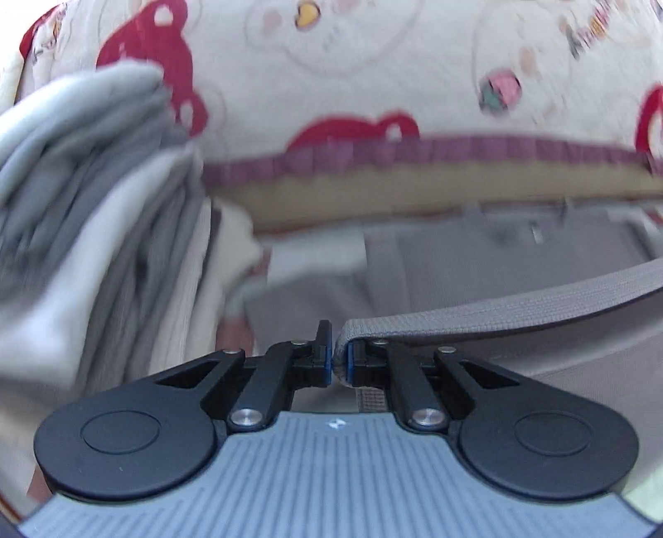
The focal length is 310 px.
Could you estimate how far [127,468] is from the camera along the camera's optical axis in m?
0.04

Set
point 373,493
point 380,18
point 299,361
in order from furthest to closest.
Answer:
1. point 380,18
2. point 299,361
3. point 373,493

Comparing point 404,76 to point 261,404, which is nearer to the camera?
point 261,404

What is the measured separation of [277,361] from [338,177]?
1.341 ft

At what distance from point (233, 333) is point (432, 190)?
0.38 m

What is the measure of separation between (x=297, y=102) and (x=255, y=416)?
0.43 metres

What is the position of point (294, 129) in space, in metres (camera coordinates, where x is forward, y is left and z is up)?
(0.415, 0.060, 0.201)

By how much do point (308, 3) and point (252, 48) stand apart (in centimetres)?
10.6

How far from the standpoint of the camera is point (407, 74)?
1.253ft

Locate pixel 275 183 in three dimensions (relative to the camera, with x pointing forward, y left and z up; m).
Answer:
(0.458, 0.092, 0.129)

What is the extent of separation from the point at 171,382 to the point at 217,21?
1.542 ft

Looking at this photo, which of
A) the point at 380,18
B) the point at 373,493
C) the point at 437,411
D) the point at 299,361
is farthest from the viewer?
the point at 380,18

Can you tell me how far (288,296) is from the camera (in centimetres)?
36.2

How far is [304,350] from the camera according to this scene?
108mm

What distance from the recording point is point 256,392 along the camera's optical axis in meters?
0.07

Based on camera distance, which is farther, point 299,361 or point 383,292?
point 383,292

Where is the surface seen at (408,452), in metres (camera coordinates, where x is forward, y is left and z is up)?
(0.052, -0.015, -0.037)

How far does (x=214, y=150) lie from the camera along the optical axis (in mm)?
415

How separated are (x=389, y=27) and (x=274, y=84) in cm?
19.1

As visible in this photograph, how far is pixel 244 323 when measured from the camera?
13.77 inches

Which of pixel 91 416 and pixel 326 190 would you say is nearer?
pixel 91 416

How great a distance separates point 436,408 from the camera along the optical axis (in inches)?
2.58

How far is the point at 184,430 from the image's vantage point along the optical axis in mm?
54
